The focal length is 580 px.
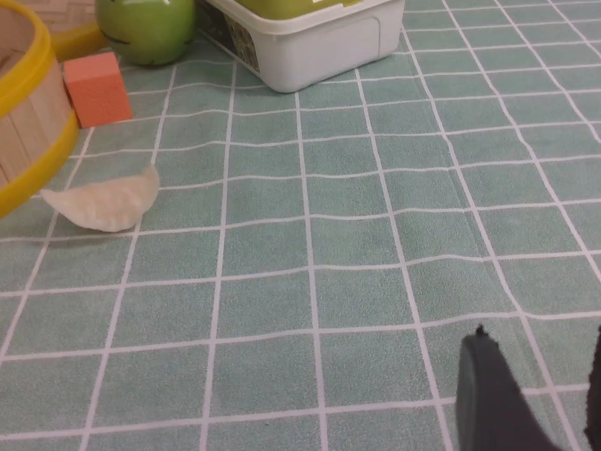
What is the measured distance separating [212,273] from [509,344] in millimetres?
149

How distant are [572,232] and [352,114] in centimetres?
17.1

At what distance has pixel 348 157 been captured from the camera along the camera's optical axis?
1.218 ft

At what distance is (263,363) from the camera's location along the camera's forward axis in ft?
0.843

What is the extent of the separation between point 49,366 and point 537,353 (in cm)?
21.8

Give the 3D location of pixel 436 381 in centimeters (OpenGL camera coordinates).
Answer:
(5.8, -6.7, -24.4)

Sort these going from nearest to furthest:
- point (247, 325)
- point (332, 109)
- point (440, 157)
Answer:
point (247, 325) → point (440, 157) → point (332, 109)

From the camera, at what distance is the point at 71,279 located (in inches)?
11.94

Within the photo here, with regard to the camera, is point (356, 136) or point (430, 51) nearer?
point (356, 136)

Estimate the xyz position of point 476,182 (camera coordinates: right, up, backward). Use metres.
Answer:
(0.105, 0.026, -0.343)

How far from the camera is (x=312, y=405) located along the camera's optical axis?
24.0 centimetres

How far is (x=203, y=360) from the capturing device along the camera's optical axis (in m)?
0.261

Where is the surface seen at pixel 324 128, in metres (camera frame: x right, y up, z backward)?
(0.016, 0.066, -0.397)

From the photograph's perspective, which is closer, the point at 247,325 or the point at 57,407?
the point at 57,407

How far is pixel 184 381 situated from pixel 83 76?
9.40 inches

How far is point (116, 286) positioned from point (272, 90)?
0.208 metres

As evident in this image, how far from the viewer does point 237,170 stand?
1.192 feet

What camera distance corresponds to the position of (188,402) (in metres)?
0.245

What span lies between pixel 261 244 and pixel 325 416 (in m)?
0.109

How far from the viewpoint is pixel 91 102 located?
40.3 cm

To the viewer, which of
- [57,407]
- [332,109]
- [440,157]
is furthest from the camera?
[332,109]

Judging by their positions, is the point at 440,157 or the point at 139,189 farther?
the point at 440,157

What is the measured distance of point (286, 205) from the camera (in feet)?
1.104
